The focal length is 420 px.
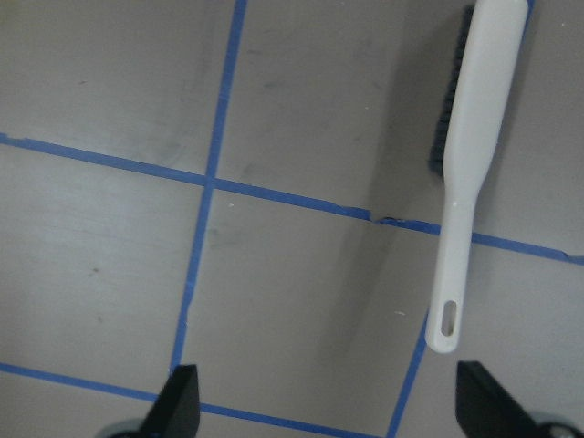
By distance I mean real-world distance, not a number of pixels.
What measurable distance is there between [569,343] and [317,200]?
0.29 m

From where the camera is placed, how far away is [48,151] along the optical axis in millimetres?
385

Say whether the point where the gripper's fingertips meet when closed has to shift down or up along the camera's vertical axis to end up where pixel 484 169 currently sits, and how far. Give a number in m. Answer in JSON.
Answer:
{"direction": "up", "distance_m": 0.097}

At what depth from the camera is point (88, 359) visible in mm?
433

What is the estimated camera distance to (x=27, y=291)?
0.42 m

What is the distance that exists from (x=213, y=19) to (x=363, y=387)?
37.8cm

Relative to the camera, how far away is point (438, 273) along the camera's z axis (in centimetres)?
33.6

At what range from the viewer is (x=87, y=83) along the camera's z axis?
1.217 feet

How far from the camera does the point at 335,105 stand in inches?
14.62

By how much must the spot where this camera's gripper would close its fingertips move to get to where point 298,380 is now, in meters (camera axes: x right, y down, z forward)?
(-0.009, 0.108, 0.273)

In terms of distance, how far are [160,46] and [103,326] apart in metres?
0.28

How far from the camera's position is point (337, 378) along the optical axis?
1.415ft

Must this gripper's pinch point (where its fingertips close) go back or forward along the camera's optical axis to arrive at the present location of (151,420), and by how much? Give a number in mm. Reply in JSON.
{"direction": "back", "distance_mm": 49}

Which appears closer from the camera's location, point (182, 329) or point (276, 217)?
point (276, 217)

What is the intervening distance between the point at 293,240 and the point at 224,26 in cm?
19.7

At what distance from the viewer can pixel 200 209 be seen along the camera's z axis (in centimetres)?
39.5

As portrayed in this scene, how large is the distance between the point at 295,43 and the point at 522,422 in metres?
0.33

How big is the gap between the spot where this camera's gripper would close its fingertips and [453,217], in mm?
215

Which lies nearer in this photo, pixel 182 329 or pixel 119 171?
pixel 119 171

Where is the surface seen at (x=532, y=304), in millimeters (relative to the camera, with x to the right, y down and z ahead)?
(229, 86, 410)

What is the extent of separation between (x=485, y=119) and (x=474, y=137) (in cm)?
1.5

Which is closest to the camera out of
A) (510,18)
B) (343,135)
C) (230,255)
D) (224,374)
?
(510,18)

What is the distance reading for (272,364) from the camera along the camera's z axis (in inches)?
16.91

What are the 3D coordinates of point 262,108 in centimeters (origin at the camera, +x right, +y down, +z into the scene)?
(-3.1, -9.6, 37.3)

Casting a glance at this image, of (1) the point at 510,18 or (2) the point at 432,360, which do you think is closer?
(1) the point at 510,18

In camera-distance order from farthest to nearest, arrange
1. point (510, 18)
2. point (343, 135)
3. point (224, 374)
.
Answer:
point (224, 374), point (343, 135), point (510, 18)

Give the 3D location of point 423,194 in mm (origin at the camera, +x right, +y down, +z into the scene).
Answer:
(116, -20, 388)
